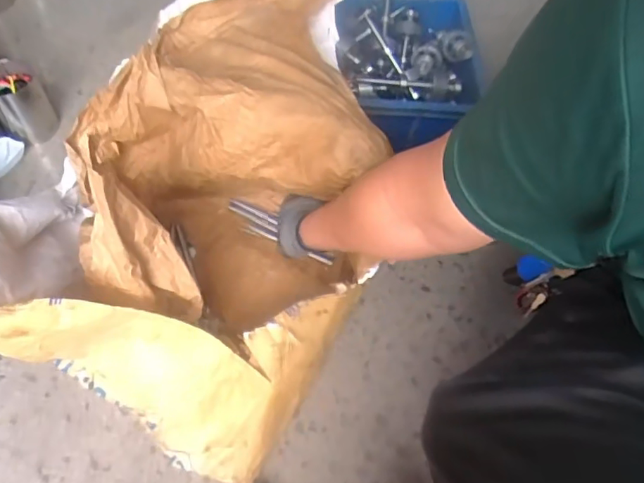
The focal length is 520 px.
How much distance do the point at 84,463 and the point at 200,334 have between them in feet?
0.781

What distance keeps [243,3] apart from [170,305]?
54.0 cm

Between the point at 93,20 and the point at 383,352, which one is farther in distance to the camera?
the point at 93,20

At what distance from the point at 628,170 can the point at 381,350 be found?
57.0 centimetres

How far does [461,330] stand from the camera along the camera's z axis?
773mm

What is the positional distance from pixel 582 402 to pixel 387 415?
16.59 inches

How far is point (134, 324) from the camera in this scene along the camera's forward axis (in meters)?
0.585

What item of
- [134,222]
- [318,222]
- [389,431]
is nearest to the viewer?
[134,222]

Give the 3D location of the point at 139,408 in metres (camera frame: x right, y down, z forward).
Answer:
(-0.218, 0.193, 0.616)

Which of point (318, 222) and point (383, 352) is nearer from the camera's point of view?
point (318, 222)

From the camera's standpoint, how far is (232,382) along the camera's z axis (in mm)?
621

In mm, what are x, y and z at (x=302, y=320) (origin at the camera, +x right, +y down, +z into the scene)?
(-28, 94, 654)

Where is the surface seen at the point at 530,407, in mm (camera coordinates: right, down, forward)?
(128, 102, 356)

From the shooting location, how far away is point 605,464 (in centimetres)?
30.7

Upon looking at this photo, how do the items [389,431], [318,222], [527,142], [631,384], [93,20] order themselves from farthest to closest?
1. [93,20]
2. [389,431]
3. [318,222]
4. [631,384]
5. [527,142]

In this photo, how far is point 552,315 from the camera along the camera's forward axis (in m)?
0.436

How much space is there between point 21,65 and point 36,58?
9.19 inches

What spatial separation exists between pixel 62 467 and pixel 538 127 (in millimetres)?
671

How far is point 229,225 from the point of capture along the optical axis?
83.2 cm

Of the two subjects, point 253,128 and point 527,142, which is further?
point 253,128

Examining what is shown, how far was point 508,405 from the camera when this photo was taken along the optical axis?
369mm

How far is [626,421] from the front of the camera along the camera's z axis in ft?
1.042

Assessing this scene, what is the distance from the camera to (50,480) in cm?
64.3
